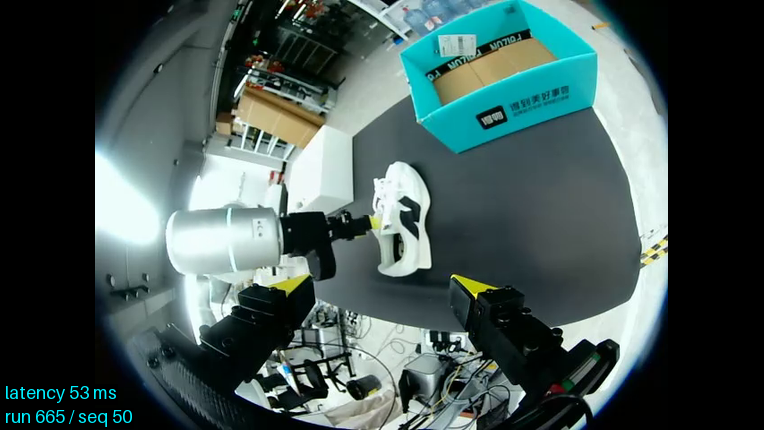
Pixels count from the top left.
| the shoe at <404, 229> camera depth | 0.405 metres |
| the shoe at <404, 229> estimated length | 0.281 metres |
